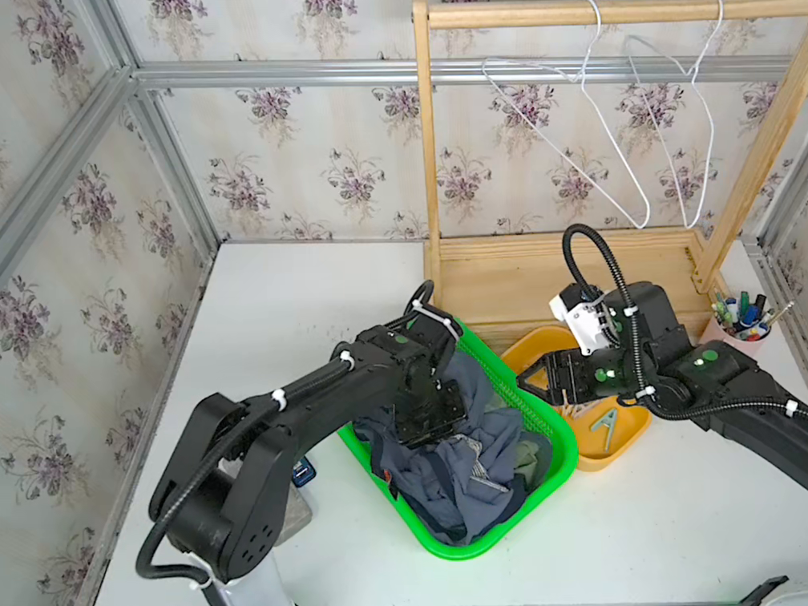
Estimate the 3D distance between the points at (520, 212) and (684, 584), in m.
0.732
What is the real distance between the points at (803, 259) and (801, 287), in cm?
5.9
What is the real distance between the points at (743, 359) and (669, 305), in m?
0.092
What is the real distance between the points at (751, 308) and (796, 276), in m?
0.324
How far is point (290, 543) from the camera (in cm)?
84.0
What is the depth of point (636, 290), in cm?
64.3
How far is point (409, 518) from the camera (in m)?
0.776
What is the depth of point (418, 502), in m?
0.790
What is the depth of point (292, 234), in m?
1.252
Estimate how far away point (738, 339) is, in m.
0.940
